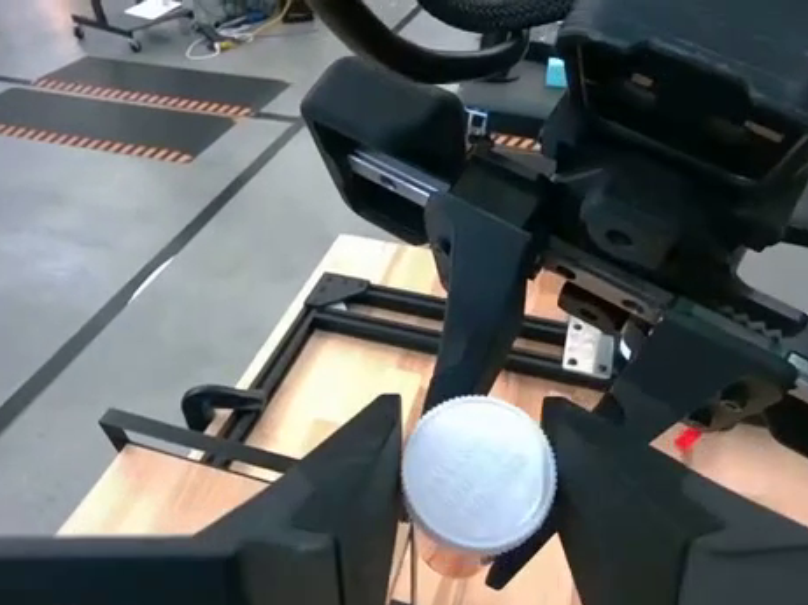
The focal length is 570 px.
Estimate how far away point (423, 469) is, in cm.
9.4
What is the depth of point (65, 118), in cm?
289.4
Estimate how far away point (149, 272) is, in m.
2.03
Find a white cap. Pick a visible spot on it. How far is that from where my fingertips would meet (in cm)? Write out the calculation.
Where the fingertips would meet: pixel (474, 420), depth ~ 11.0 cm
White cap: pixel (477, 456), depth ~ 9.4 cm
Ahead = object depth - fingertip depth = 9.4 - 11.0 = -1.6 cm
Right of the fingertips ~ -0.1 cm
Down from the fingertips ~ 0.3 cm
Distance = sqrt(ahead**2 + right**2 + down**2) = sqrt((-1.6)**2 + (-0.1)**2 + 0.3**2) = 1.6 cm
